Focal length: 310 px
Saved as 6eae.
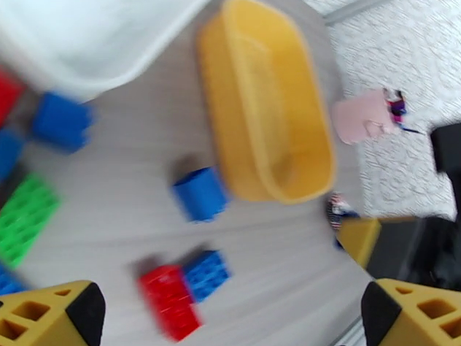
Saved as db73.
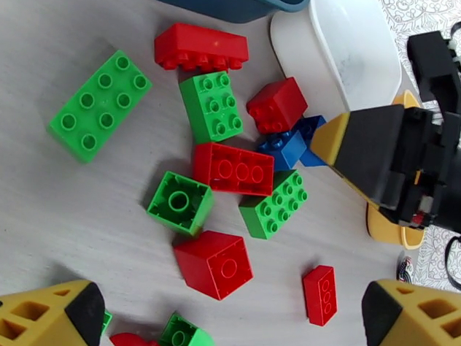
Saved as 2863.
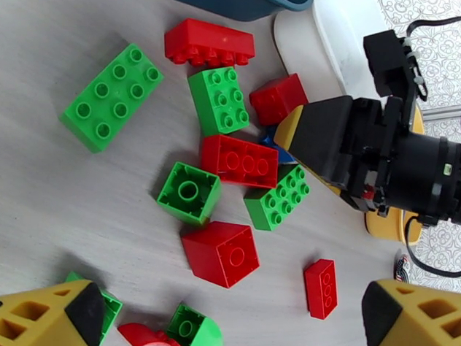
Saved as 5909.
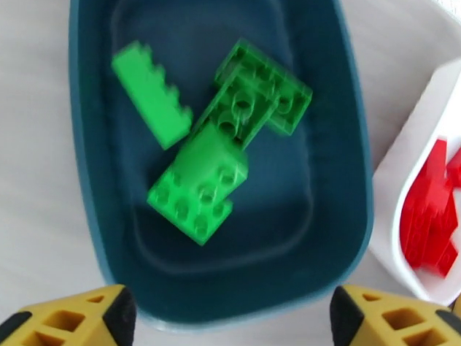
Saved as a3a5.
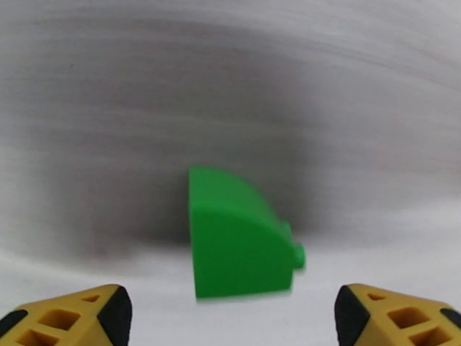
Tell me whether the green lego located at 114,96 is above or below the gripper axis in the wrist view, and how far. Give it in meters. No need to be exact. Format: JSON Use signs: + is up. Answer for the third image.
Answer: {"up_m": 0.04}
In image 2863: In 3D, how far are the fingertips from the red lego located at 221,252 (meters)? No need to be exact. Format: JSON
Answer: {"estimate_m": 0.10}
